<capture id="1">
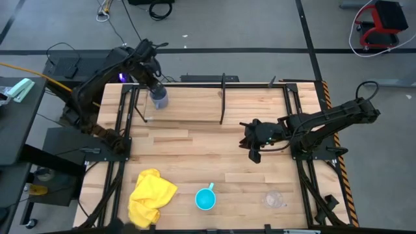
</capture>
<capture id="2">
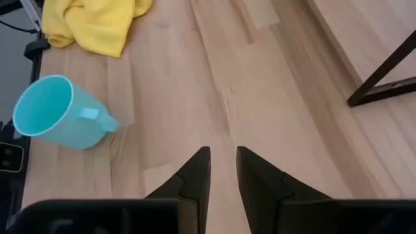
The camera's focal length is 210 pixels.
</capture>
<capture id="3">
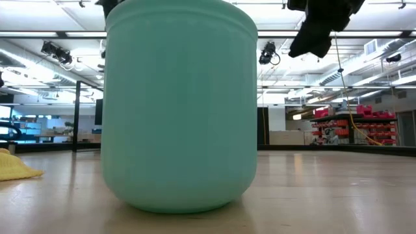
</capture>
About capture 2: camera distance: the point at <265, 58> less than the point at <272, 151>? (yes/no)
No

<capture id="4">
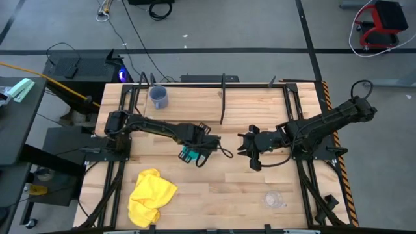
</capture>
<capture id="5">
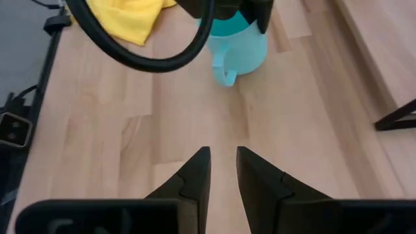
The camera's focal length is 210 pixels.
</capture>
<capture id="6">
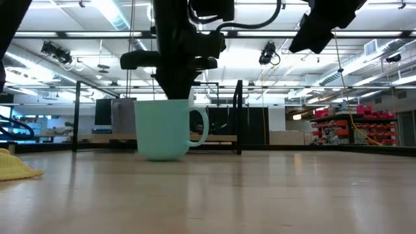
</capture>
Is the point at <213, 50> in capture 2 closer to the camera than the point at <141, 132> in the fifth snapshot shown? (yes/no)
No

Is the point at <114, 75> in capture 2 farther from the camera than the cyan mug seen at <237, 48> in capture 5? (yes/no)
Yes

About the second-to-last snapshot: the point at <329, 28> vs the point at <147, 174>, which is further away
The point at <329, 28>

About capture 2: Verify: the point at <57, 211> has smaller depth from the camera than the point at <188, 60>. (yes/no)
Yes

